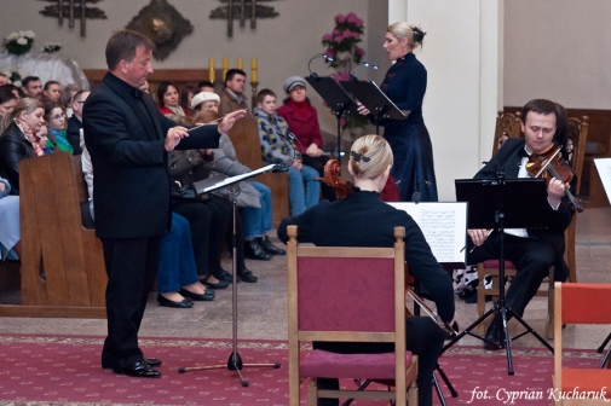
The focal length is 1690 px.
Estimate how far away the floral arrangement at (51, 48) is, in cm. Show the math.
Edge pixels: (42, 48), (61, 48)
Real size ≈ 22.9 cm
Apparent size = 61 - 42 = 19 px
Distance from the camera = focal length · real size / apparent size = 1690 · 22.9 / 19 = 2036.9 cm
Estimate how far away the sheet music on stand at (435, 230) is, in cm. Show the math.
Edge pixels: (388, 203), (467, 203)
Real size ≈ 33.9 cm
Apparent size = 467 - 388 = 79 px
Distance from the camera = focal length · real size / apparent size = 1690 · 33.9 / 79 = 725.2 cm
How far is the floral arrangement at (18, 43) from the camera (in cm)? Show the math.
Edge pixels: (2, 42), (33, 42)
Real size ≈ 34.8 cm
Apparent size = 33 - 2 = 31 px
Distance from the camera = focal length · real size / apparent size = 1690 · 34.8 / 31 = 1897.2 cm
